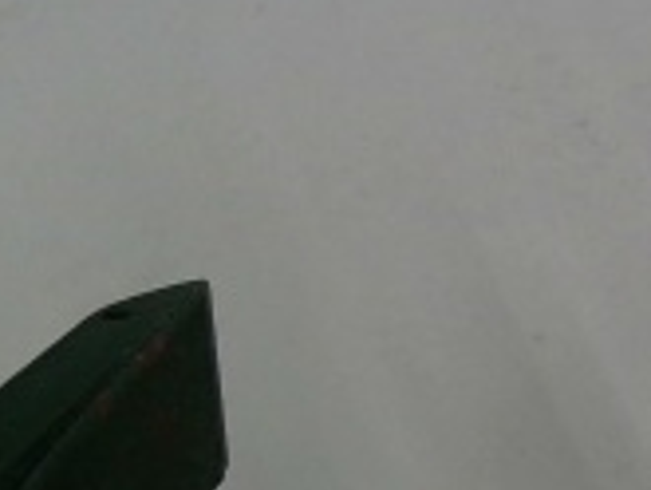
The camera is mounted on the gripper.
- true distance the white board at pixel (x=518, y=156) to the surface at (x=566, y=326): 4.8 centimeters
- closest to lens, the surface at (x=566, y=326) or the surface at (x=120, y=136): The surface at (x=566, y=326)
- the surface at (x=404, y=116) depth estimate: 23.4 centimeters
